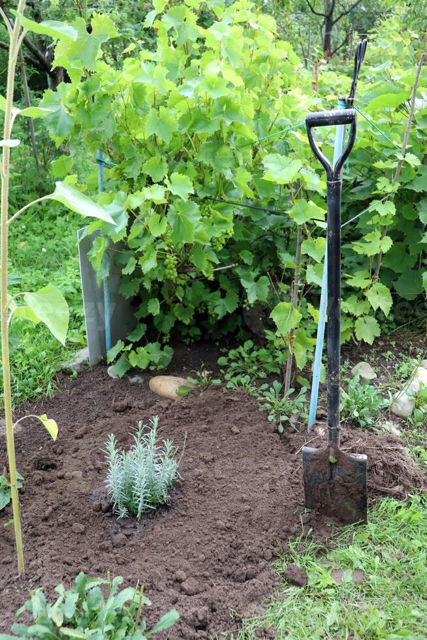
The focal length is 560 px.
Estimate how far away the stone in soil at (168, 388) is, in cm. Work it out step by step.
Endpoints: (148, 381), (190, 390)
Actual span ≈ 22.6 cm
Span in the image = √((190 - 148)² + (390 - 381)²) = 43 px
Distance = focal length · actual span / span in the image = 560 · 22.6 / 43 = 294.3 cm
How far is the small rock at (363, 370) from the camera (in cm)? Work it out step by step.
Endpoints: (351, 370), (376, 377)
Actual span ≈ 14.6 cm
Span in the image = √((376 - 351)² + (377 - 370)²) = 26 px
Distance = focal length · actual span / span in the image = 560 · 14.6 / 26 = 314.5 cm
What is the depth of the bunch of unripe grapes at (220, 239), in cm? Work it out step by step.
Endpoints: (232, 229), (216, 252)
Actual span ≈ 13.6 cm
Span in the image = √((232 - 216)² + (252 - 229)²) = 28 px
Distance = focal length · actual span / span in the image = 560 · 13.6 / 28 = 272.0 cm
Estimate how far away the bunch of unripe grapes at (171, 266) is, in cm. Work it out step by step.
Endpoints: (170, 254), (171, 280)
Actual span ≈ 13.1 cm
Span in the image = √((171 - 170)² + (280 - 254)²) = 26 px
Distance = focal length · actual span / span in the image = 560 · 13.1 / 26 = 282.2 cm
